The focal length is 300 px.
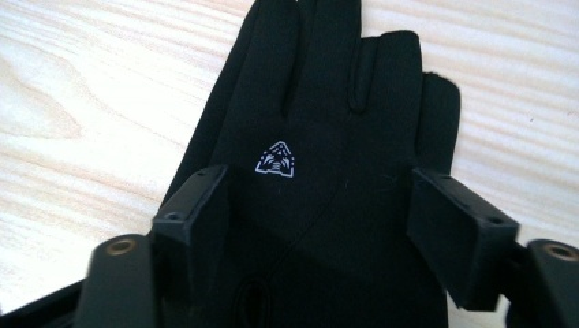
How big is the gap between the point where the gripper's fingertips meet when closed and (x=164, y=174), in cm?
5.7

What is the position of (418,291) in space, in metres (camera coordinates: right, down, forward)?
(0.038, 0.038, 0.087)

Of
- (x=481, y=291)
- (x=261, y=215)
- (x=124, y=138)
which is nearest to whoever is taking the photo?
(x=481, y=291)

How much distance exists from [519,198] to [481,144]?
0.025m

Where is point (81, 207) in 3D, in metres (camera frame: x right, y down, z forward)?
(-0.077, 0.016, 0.109)

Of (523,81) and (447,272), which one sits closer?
(447,272)

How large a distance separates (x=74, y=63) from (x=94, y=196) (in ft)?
0.213

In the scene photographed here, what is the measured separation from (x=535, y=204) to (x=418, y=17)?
3.85 inches

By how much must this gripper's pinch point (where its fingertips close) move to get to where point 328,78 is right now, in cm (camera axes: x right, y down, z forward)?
(0.6, -3.9, 0.2)

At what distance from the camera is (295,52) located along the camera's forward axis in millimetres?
120

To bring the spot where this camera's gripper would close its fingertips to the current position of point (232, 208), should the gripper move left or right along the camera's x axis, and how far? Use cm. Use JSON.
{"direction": "left", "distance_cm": 2.7}

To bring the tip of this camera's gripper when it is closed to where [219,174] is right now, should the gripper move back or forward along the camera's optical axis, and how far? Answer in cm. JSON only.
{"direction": "back", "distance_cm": 2.5}

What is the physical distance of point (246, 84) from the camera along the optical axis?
0.111m

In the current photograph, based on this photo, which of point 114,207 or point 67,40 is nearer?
point 114,207

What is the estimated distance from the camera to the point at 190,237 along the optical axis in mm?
62

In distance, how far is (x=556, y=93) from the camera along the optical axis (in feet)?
0.426

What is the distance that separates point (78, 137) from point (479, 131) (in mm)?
164

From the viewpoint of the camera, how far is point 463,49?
0.452 ft

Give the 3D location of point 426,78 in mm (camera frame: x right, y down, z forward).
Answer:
(55, -34, 118)

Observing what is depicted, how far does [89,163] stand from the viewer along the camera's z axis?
0.115 m

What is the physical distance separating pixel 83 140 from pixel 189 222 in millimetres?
86

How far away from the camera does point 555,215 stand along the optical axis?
109 millimetres

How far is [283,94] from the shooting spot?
0.110 metres

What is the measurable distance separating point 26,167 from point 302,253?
0.364 ft

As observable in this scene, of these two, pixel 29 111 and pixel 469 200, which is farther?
pixel 29 111

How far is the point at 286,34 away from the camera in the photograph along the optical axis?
122 mm

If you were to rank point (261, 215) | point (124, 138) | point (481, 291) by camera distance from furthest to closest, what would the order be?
point (124, 138), point (261, 215), point (481, 291)
